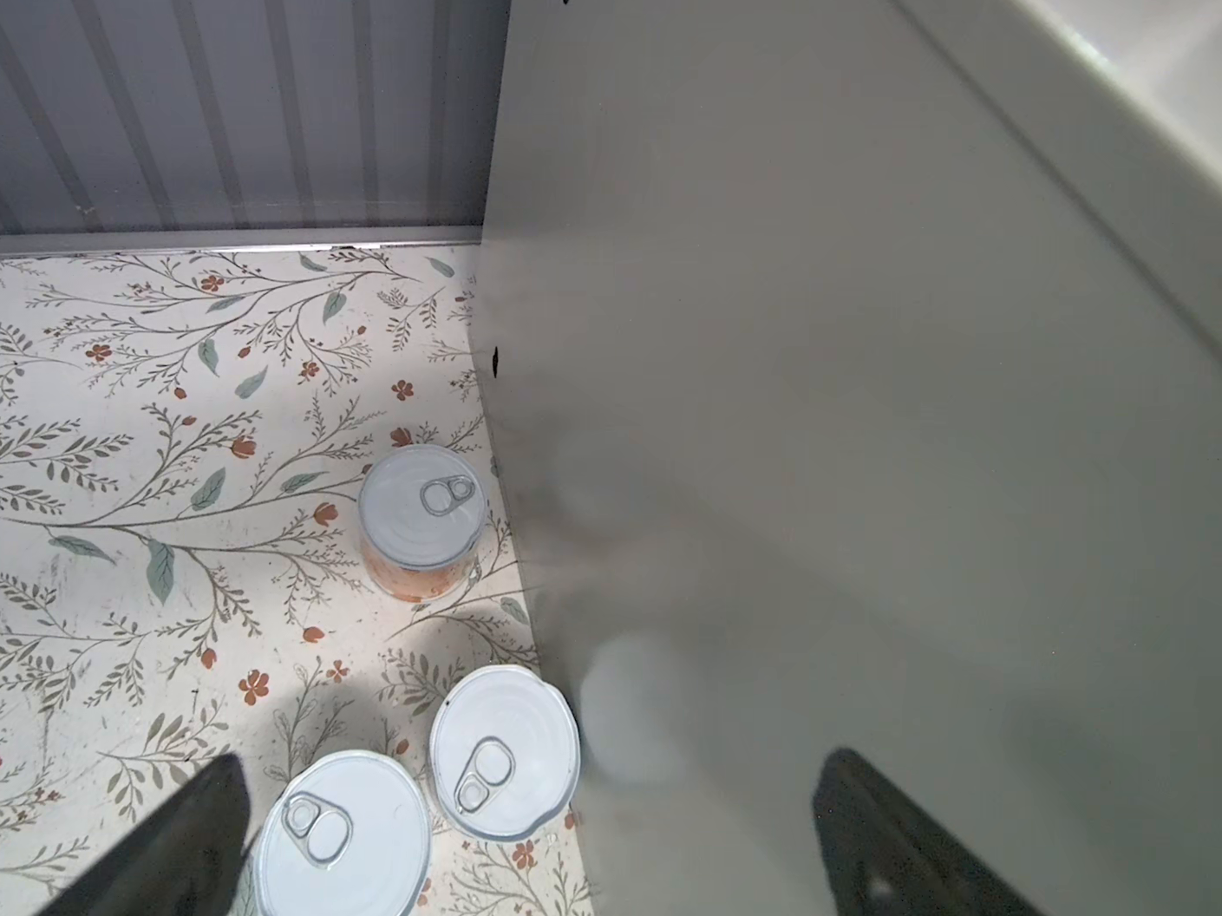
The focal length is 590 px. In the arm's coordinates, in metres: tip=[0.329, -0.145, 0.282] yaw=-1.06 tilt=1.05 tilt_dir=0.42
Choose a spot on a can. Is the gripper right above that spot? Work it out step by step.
Can: pixel (424, 492)
Going straight down, the gripper lands at: (446, 837)
Offset right in the picture ≈ -0.028 m
Offset up in the picture ≈ 0.161 m
Picture right, in the arm's axes = (cos(yaw), sin(yaw)) = (cos(-1.06), sin(-1.06)) = (0.489, -0.872)
Picture up, in the arm's axes = (-sin(yaw), cos(yaw)) = (0.872, 0.489)
Move = offset right · picture right + offset up · picture up = -0.028 · (0.489, -0.872) + 0.161 · (0.872, 0.489) = (0.127, 0.103) m
Target = tip + move = (0.329, -0.145) + (0.127, 0.103) = (0.456, -0.042) m
Distance to move = √(0.127² + 0.103²) = 0.164 m
Lined up (within 0.02 m)? 0.164 ≥ 0.02, so no
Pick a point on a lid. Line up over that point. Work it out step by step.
Lid: pixel (343, 835)
Going straight down, the gripper lands at: (446, 837)
Offset right in the picture ≈ -0.048 m
Offset up in the picture ≈ 0.000 m
Picture right, in the arm's axes = (cos(yaw), sin(yaw)) = (cos(-1.06), sin(-1.06)) = (0.489, -0.872)
Picture up, in the arm's axes = (-sin(yaw), cos(yaw)) = (0.872, 0.489)
Move = offset right · picture right + offset up · picture up = -0.048 · (0.489, -0.872) + 0.000 · (0.872, 0.489) = (-0.023, 0.042) m
Target = tip + move = (0.329, -0.145) + (-0.023, 0.042) = (0.306, -0.103) m
Distance to move = √((-0.023)² + 0.042²) = 0.048 m
Lined up before the move (within 0.02 m)? 0.048 ≥ 0.02, so no
